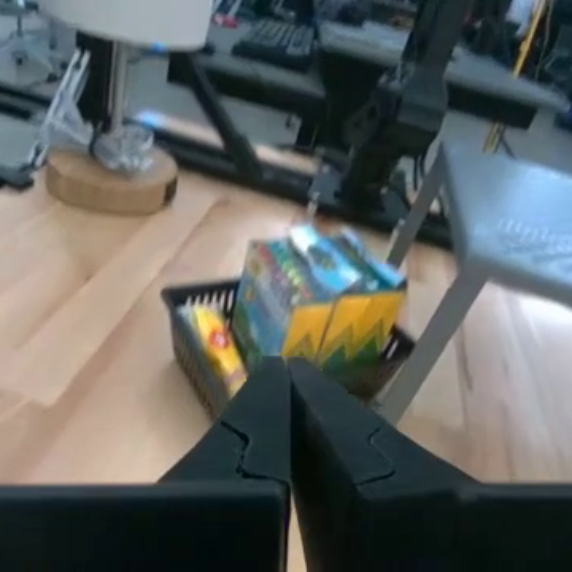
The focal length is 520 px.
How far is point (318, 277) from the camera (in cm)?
31.8
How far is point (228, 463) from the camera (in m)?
0.062
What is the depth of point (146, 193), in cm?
54.1
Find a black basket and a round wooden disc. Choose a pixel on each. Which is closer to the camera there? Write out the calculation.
Black basket: at (364, 380), depth ≈ 36.1 cm
Round wooden disc: at (85, 185), depth ≈ 51.9 cm
Depths: 36.1 < 51.9
Closer: black basket
